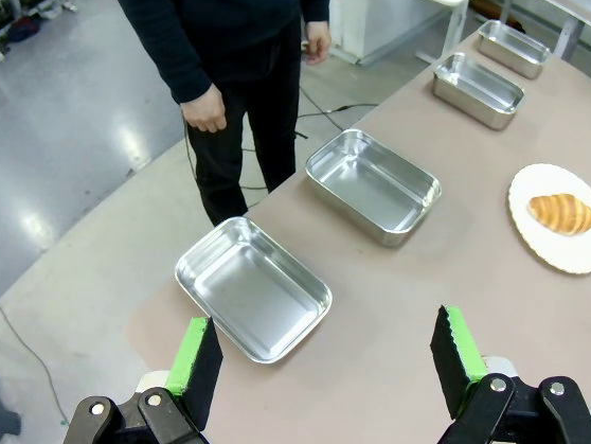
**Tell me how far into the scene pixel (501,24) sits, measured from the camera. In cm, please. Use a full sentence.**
Pixel (501,24) appears at a camera distance of 82.6 centimeters.

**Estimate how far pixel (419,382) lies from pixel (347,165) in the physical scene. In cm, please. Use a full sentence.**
Pixel (347,165) and pixel (419,382) are 35.4 centimeters apart.

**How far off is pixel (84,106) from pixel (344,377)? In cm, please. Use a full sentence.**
The segment joining pixel (344,377) and pixel (84,106) has a length of 243.6 centimeters.

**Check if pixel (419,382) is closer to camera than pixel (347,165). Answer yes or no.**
yes

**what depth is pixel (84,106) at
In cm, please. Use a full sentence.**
The depth of pixel (84,106) is 217.1 centimeters.

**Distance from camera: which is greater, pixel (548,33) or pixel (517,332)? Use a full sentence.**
Depth comparison of pixel (548,33) and pixel (517,332): the farther is pixel (548,33).

